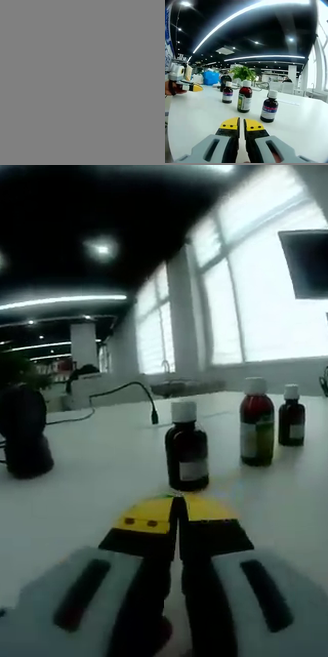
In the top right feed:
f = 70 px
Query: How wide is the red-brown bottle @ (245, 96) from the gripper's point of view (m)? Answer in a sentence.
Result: Side to side, the width of the red-brown bottle @ (245, 96) is about 0.046 m.
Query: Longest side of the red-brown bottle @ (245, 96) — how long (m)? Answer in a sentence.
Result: The actual length of the red-brown bottle @ (245, 96) is close to 0.115 m.
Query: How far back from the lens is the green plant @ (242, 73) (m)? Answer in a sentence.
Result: Relative to the camera, the green plant @ (242, 73) sits at a depth of 0.970 m.
